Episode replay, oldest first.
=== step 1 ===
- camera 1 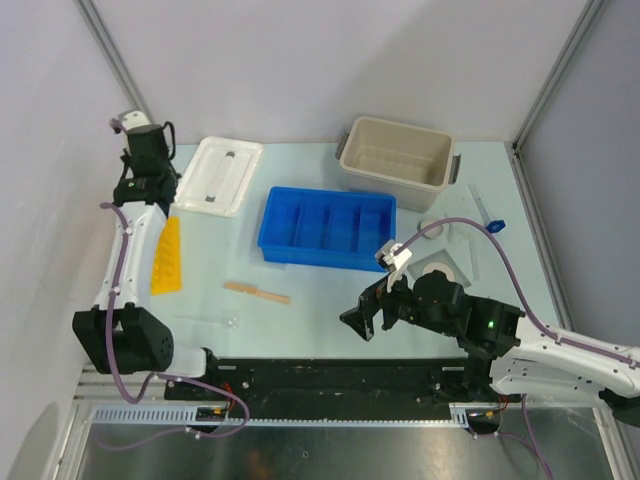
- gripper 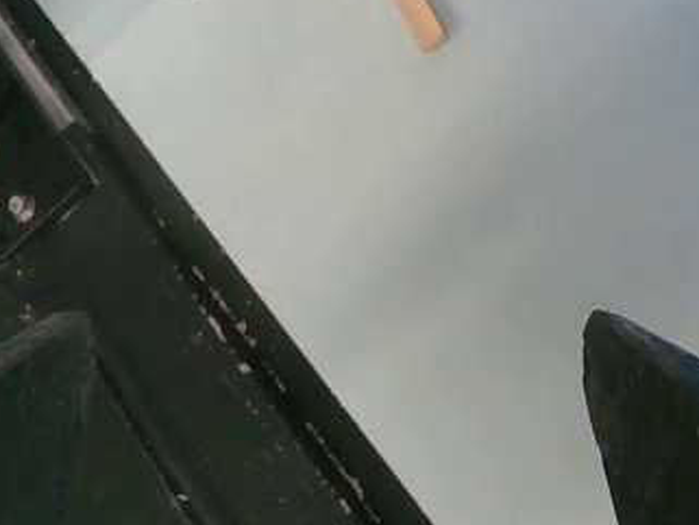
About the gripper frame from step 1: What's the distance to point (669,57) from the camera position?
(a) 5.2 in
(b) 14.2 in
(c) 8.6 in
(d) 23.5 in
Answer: (b)
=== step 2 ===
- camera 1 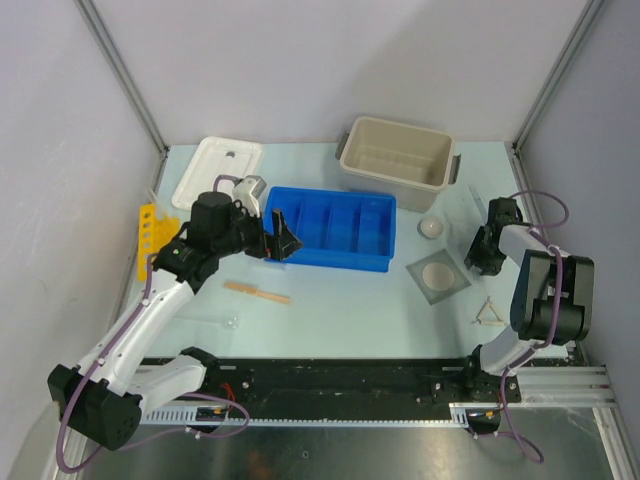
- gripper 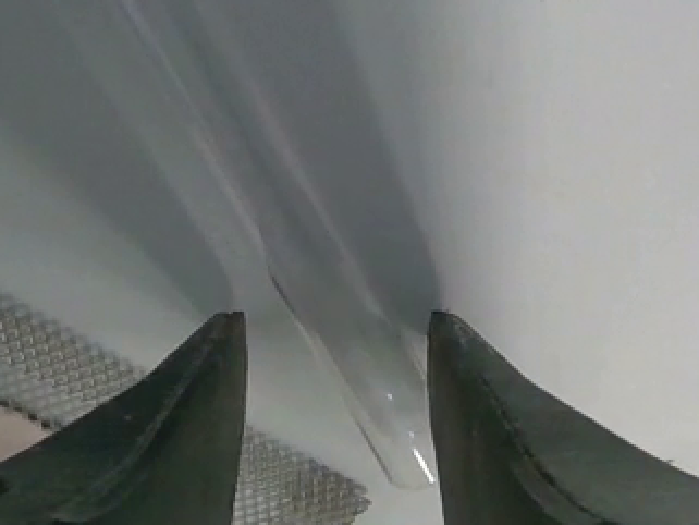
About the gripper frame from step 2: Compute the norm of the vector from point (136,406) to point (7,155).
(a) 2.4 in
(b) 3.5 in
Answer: (a)
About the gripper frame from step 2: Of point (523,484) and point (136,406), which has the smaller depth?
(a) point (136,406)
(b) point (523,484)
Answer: (b)
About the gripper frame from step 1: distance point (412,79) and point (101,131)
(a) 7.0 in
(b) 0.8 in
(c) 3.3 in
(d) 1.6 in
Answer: (a)
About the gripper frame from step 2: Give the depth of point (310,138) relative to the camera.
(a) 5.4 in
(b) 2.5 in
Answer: (a)
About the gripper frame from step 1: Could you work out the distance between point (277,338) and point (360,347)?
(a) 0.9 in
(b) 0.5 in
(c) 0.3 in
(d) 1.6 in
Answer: (d)
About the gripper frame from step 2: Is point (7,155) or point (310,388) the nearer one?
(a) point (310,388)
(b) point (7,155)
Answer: (b)
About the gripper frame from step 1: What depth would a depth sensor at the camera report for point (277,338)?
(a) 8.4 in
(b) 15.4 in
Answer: (b)
